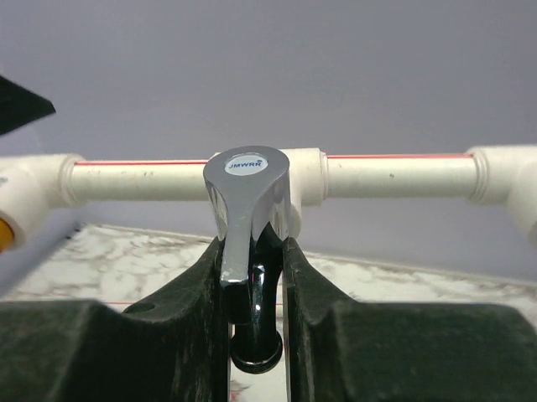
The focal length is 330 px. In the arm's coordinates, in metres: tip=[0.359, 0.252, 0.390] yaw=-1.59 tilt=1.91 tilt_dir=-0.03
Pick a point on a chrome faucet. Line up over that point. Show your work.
Chrome faucet: pixel (247, 177)
Where the gripper would land: (258, 246)
Gap right in the picture ≈ -0.003 m
Gap up in the picture ≈ 0.010 m
Picture right, in the arm's axes = (cos(yaw), sin(yaw)) = (cos(-1.59), sin(-1.59)) = (-0.019, -1.000)
Picture up, in the arm's axes = (-sin(yaw), cos(yaw)) = (1.000, -0.019)
Move = gap right · picture right + gap up · picture up = -0.003 · (-0.019, -1.000) + 0.010 · (1.000, -0.019) = (0.010, 0.003) m
Goal = tip + move = (0.359, 0.252) + (0.010, 0.003) = (0.369, 0.255) m
Length of the move = √(0.010² + 0.003²) = 0.010 m
Lined up before the move (within 0.02 m)? 0.010 < 0.02, so yes
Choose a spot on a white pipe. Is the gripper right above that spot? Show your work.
White pipe: pixel (390, 176)
Where the gripper would land: (258, 246)
Gap right in the picture ≈ 0.067 m
Gap up in the picture ≈ 0.031 m
Picture right, in the arm's axes = (cos(yaw), sin(yaw)) = (cos(-1.59), sin(-1.59)) = (-0.019, -1.000)
Picture up, in the arm's axes = (-sin(yaw), cos(yaw)) = (1.000, -0.019)
Move = gap right · picture right + gap up · picture up = 0.067 · (-0.019, -1.000) + 0.031 · (1.000, -0.019) = (0.030, -0.068) m
Goal = tip + move = (0.359, 0.252) + (0.030, -0.068) = (0.389, 0.184) m
Length of the move = √(0.030² + (-0.068)²) = 0.074 m
Lined up (within 0.02 m)? 0.074 ≥ 0.02, so no
